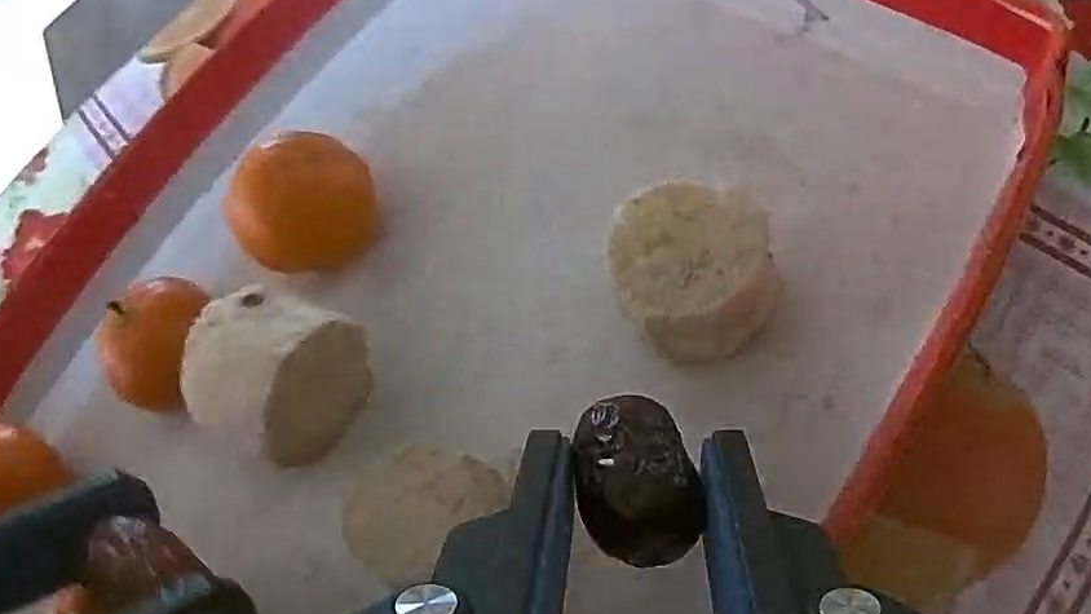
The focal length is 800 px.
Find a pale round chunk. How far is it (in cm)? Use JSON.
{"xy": [693, 266], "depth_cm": 13.2}
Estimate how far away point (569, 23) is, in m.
0.217
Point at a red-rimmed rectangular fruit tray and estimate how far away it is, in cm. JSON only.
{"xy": [535, 39], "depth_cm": 21.6}
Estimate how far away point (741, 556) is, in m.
0.088
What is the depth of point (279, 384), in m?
0.138
